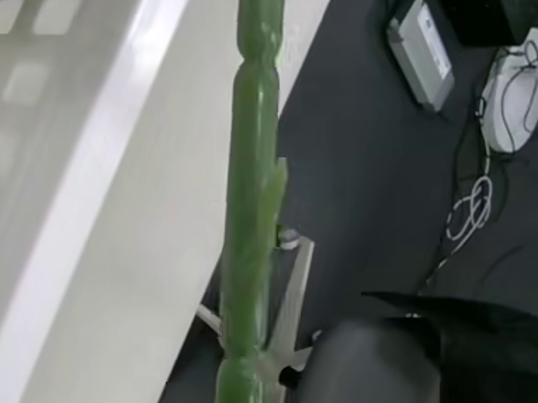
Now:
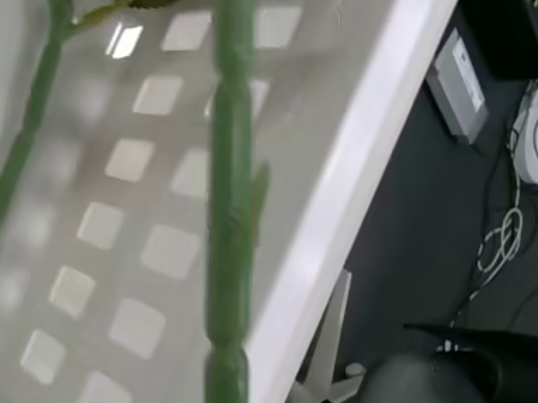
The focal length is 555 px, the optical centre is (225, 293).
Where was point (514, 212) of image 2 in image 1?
[484, 181]
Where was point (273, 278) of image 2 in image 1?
[29, 243]
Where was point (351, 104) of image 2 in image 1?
[99, 85]
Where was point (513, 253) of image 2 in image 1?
[483, 221]
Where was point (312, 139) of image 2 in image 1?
[68, 117]
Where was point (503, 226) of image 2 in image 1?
[472, 195]
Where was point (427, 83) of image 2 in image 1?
[392, 50]
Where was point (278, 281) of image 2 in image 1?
[34, 246]
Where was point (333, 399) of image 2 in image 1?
[295, 365]
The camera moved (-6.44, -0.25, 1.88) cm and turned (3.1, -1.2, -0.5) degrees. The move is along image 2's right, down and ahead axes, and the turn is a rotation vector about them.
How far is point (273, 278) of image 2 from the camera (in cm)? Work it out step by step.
Match in image 1: (29, 243)
Lens distortion: small
With the camera's turn undone = (29, 243) rotated by (-3.1, 1.2, 0.5) degrees = (43, 272)
Parallax in x = 43 - 273 = -230 px
Pixels from centre = 43 - 225 = -182 px
Depth = (focal length * move right - pixels from centre * move ahead) / parallax = (555 * (-6.44) - (-182) * 1.88) / (-230) = (-3574.2 - (-342.16)) / (-230) = -3232.04 / (-230) = 14.1 cm
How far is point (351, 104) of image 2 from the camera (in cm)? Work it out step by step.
Match in image 1: (99, 85)
Lens distortion: small
With the camera's turn undone = (99, 85) rotated by (-3.1, 1.2, 0.5) degrees = (115, 118)
Parallax in x = 115 - 351 = -236 px
Pixels from centre = 115 - 225 = -110 px
Depth = (focal length * move right - pixels from centre * move ahead) / parallax = (555 * (-6.44) - (-110) * 1.88) / (-236) = (-3574.2 - (-206.8)) / (-236) = -3367.4 / (-236) = 14.3 cm
